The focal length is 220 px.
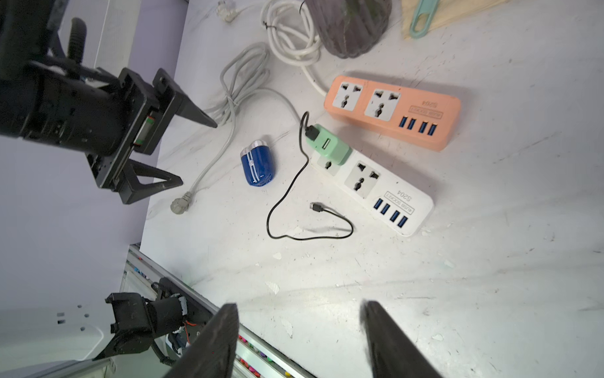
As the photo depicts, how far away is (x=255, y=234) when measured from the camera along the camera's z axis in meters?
0.40

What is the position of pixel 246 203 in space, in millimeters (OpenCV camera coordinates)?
(-106, 25, 421)

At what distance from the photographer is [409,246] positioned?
0.27 metres

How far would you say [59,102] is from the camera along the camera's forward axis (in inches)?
7.01

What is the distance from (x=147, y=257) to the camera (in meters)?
0.59

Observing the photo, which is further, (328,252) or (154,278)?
(154,278)

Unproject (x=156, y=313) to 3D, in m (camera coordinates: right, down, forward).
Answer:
(-0.276, 0.220, 0.417)

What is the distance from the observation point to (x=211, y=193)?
47.9 cm

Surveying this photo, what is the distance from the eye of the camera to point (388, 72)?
0.31 metres

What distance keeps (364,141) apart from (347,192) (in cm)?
7.8

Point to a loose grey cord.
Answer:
(239, 83)

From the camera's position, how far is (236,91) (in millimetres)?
446

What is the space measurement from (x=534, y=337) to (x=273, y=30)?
48.2cm

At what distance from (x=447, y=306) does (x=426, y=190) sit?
0.12m

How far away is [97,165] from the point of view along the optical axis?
245 millimetres

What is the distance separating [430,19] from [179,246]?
601mm

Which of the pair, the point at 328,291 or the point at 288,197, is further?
the point at 288,197

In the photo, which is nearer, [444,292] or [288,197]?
[444,292]
